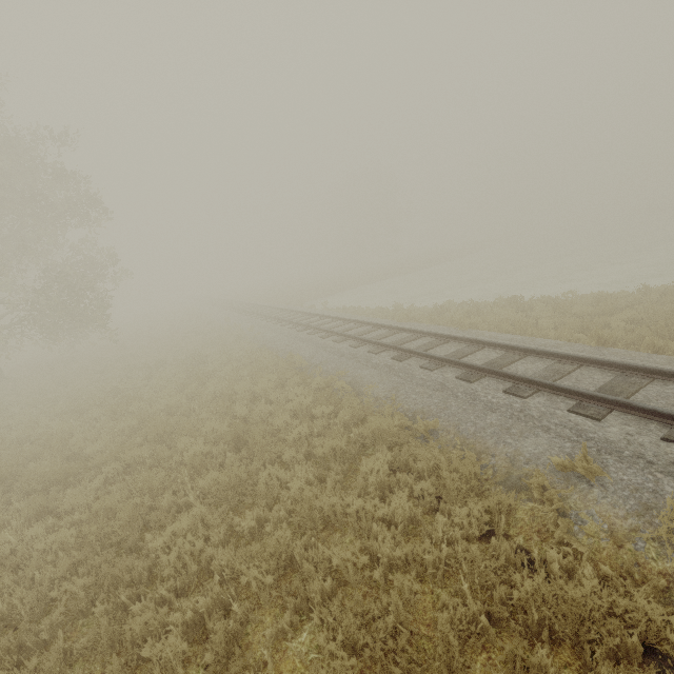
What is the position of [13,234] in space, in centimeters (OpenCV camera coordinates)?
(-1769, -561, 1841)

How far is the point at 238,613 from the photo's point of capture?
3.76m

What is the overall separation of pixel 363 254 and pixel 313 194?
27014 millimetres

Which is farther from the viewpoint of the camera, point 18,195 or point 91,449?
point 18,195

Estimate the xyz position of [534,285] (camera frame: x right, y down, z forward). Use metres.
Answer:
(12.53, -3.24, 21.39)

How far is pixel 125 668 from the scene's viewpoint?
11.7 ft

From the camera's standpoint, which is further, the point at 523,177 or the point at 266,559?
the point at 523,177

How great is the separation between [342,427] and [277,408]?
6.97 ft

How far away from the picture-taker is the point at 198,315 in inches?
1227

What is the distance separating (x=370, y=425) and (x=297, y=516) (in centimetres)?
226

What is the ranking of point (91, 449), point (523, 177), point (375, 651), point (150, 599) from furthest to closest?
point (523, 177), point (91, 449), point (150, 599), point (375, 651)

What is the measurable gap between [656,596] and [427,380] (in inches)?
205

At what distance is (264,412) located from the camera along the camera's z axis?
9.17 metres

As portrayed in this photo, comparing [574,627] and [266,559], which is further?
[266,559]

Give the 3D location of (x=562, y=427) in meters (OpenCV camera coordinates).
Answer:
(3.71, 1.48, 5.53)

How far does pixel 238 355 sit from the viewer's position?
14.0m

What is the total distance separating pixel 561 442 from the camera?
5289 millimetres

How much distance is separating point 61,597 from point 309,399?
17.8 ft

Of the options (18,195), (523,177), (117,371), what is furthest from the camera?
(523,177)
